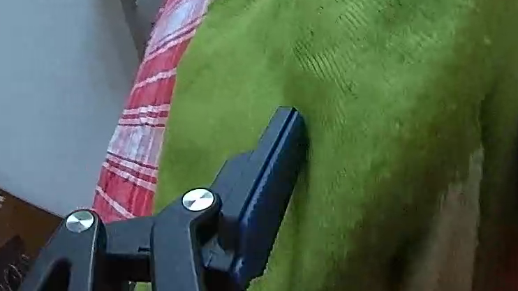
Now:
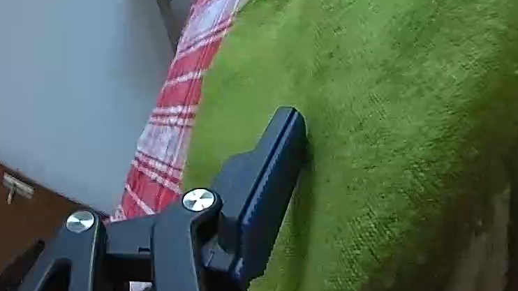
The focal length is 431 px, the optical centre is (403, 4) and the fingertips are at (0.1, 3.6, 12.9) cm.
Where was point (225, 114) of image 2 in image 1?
[199, 109]
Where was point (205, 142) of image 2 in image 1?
[179, 139]
